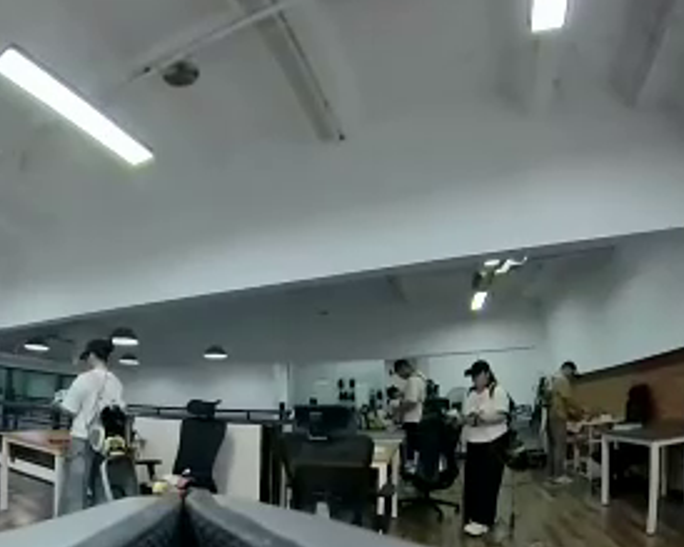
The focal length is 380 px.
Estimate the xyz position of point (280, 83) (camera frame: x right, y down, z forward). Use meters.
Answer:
(-0.392, -1.479, 2.820)

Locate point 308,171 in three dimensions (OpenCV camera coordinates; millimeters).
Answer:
(-258, -878, 3269)

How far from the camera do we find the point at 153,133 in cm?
302.6

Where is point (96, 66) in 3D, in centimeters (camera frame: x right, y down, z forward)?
(-169.8, -165.2, 225.9)

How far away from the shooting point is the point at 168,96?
2695mm

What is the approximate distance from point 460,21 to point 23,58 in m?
2.647

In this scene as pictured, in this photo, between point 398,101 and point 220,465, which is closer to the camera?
point 220,465

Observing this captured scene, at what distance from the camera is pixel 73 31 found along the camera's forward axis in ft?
6.364

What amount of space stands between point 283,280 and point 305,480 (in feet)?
5.261

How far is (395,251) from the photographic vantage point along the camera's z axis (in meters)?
2.909

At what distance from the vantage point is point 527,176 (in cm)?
282.8

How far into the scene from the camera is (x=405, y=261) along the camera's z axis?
286.9cm

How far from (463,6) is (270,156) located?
75.92 inches

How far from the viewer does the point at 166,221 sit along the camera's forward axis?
3488mm

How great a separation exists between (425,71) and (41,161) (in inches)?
143.02

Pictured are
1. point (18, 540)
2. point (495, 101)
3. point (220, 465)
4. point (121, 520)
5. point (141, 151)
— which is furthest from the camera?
point (495, 101)

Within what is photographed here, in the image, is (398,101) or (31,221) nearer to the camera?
(398,101)

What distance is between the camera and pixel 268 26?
2181 mm

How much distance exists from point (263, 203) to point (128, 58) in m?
1.620

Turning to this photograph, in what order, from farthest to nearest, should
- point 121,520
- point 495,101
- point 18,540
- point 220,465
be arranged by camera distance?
point 495,101
point 220,465
point 121,520
point 18,540

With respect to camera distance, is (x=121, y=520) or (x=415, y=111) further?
(x=415, y=111)

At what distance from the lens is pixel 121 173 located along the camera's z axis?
3.440m

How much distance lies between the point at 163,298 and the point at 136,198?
129.2cm
